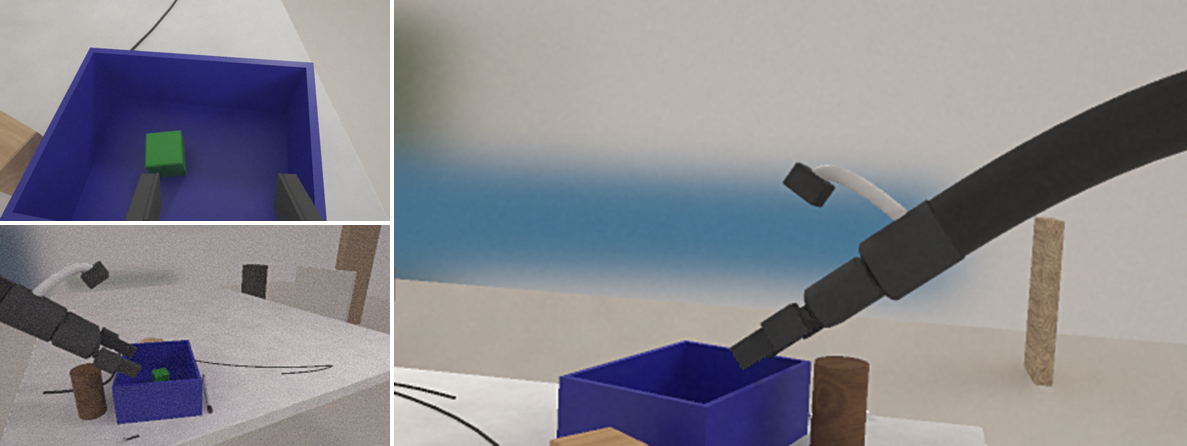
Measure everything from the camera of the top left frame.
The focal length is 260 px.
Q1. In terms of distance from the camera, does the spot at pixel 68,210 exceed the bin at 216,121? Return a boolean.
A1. False

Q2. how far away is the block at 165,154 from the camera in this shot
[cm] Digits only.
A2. 20.7

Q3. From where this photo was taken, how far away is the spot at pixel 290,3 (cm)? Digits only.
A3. 133.5

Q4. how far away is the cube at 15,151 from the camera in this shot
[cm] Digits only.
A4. 20.1

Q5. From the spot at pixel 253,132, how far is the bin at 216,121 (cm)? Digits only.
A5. 3.7

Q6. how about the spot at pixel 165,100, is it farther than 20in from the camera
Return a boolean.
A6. False

